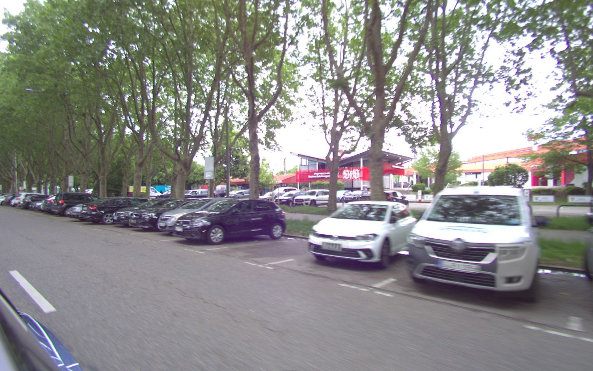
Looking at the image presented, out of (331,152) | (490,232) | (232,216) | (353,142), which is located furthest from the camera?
(353,142)

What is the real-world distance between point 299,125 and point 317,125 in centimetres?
176

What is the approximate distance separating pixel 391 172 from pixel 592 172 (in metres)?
24.5

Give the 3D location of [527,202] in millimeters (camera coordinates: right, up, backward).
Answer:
(3951, -301, -5165)

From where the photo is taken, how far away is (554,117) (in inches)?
1148

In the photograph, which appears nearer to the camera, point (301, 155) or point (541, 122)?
point (541, 122)

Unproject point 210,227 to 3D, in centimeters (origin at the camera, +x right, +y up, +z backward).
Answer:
(-245, -125, -930)

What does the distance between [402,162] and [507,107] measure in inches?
1395

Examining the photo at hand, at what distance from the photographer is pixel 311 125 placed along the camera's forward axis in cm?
2565

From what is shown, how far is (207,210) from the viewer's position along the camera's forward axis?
35.4 ft

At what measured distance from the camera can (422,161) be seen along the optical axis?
36149 mm

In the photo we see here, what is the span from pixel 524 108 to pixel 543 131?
1056 cm

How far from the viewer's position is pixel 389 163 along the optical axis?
172 ft

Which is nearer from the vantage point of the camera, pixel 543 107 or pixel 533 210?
pixel 533 210

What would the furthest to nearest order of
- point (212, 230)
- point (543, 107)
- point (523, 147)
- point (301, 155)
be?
point (523, 147), point (301, 155), point (543, 107), point (212, 230)

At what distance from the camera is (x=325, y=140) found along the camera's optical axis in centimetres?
1980

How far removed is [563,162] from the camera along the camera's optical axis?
3221 cm

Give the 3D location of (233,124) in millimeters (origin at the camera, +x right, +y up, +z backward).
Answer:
(-7457, 7430, -39108)

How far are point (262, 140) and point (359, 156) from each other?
1585 centimetres

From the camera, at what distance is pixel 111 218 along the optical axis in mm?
14238

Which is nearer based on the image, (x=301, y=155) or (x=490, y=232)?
(x=490, y=232)

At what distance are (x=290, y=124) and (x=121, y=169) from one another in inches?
1263

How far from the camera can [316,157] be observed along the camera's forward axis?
5154 cm
